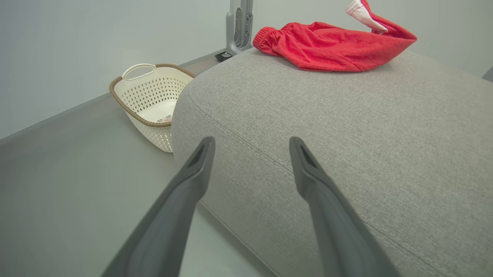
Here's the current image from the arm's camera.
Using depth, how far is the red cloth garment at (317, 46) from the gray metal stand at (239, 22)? 77cm
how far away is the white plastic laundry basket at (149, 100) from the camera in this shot 70cm
